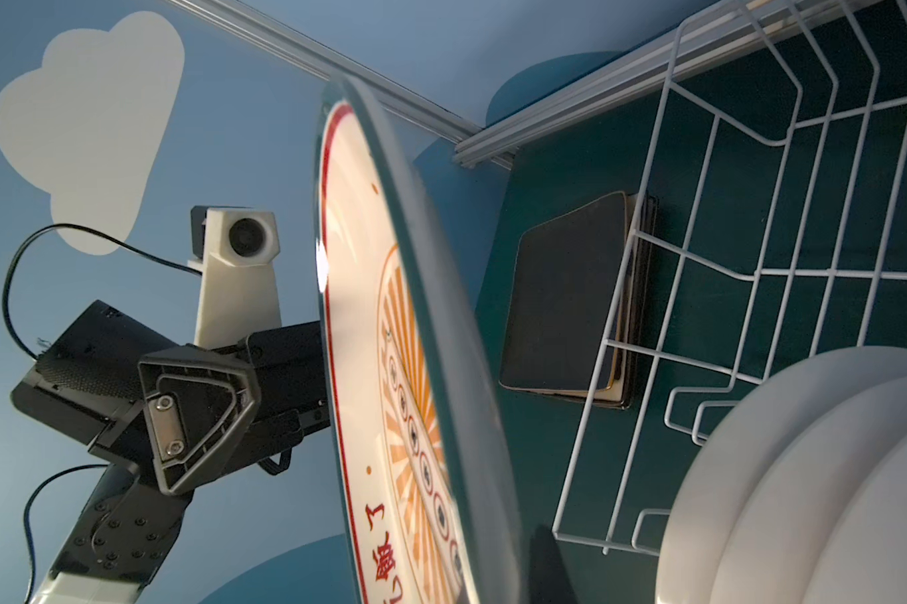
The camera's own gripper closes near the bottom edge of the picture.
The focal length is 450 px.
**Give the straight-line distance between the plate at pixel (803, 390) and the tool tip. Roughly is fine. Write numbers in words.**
Fifteen centimetres.

